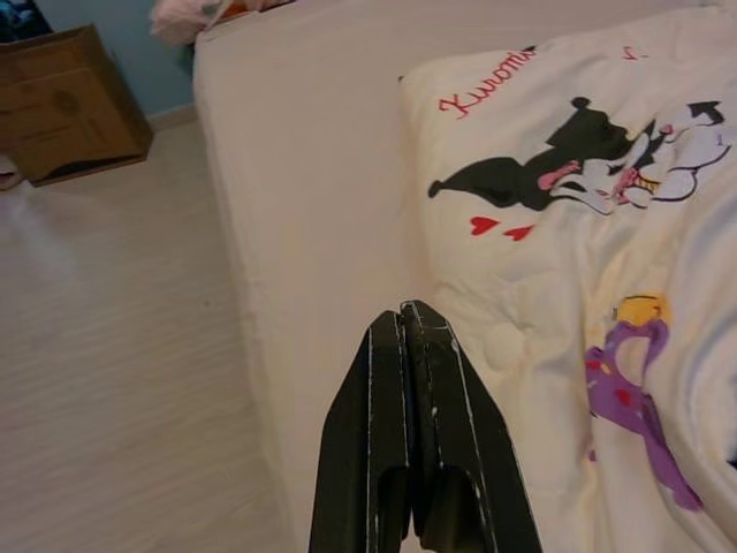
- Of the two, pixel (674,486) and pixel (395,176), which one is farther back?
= pixel (395,176)
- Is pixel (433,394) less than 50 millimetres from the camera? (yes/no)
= No
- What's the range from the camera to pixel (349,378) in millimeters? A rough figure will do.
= 83
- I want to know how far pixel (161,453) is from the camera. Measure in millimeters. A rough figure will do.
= 868
